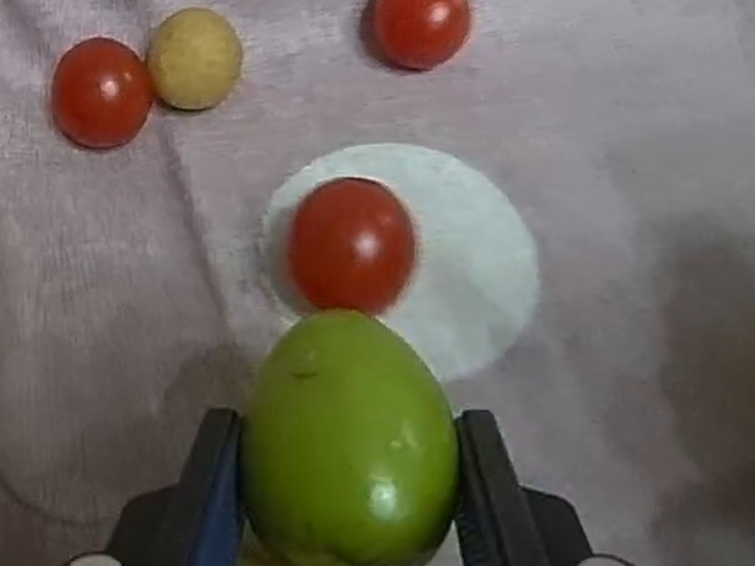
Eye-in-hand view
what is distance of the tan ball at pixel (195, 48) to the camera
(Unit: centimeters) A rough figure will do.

19

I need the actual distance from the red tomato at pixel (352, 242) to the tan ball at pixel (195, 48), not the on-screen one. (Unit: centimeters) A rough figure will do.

7

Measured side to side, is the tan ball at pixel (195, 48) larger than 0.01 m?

yep

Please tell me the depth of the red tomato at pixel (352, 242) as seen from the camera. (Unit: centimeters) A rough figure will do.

16

